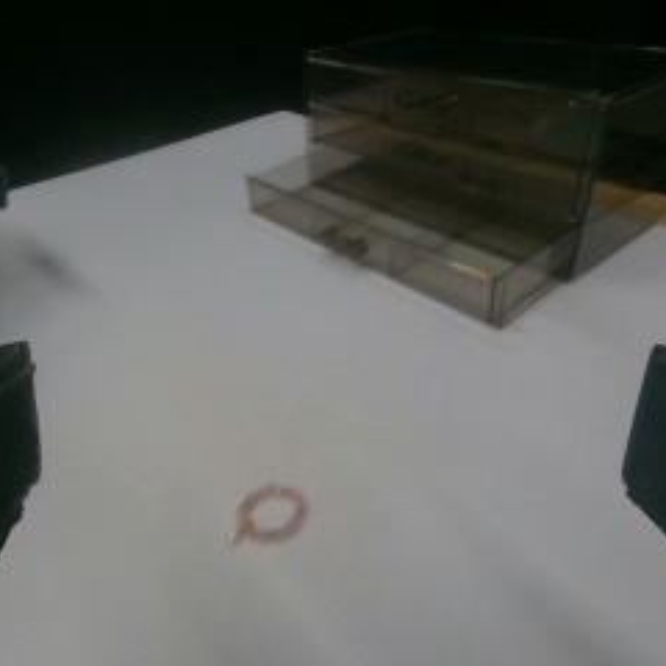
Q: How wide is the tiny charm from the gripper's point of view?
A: 1.1 in.
